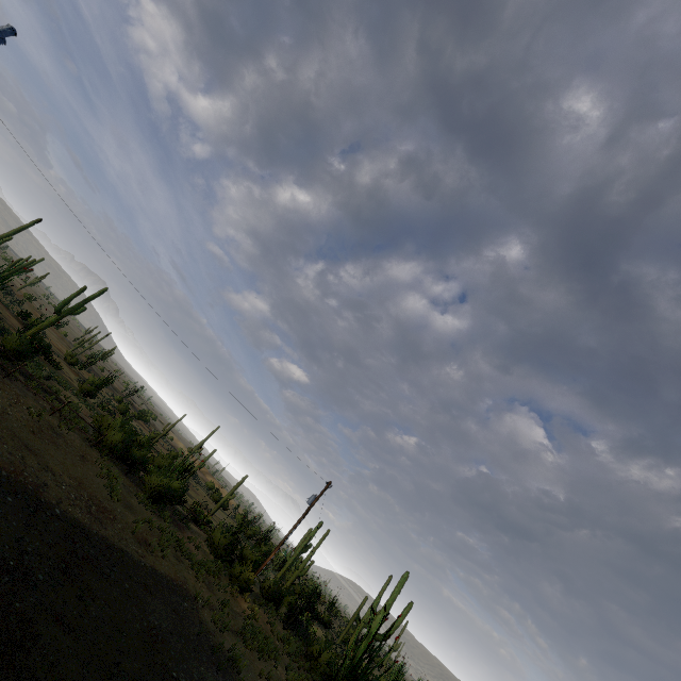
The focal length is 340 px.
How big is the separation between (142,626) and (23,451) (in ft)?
21.7

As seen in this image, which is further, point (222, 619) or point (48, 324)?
point (48, 324)

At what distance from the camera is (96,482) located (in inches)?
570

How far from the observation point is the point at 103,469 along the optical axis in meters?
16.4

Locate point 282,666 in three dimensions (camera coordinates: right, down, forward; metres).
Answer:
(-2.79, 15.70, 16.39)

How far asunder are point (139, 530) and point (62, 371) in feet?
114

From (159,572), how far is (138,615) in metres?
4.19

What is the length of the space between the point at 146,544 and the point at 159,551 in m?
0.96

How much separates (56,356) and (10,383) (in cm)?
4035

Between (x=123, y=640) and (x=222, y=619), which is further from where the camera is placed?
(x=222, y=619)

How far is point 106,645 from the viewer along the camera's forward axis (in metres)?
7.05

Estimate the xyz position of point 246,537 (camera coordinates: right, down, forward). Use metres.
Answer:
(-16.12, 33.78, 58.28)

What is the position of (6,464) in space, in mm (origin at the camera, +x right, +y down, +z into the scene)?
(-9016, 3351, 9203)

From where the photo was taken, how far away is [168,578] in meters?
13.0

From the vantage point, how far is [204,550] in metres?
20.6

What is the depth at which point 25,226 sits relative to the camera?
44.6 meters

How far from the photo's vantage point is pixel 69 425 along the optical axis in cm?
1767

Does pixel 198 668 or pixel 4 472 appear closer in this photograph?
pixel 4 472

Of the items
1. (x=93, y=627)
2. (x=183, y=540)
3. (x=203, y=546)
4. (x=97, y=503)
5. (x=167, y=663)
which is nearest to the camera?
(x=93, y=627)

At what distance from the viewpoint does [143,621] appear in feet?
29.1

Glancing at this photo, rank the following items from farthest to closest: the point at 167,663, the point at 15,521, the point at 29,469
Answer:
the point at 29,469 > the point at 167,663 > the point at 15,521

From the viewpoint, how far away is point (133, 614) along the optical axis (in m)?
8.78

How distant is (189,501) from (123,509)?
2604cm
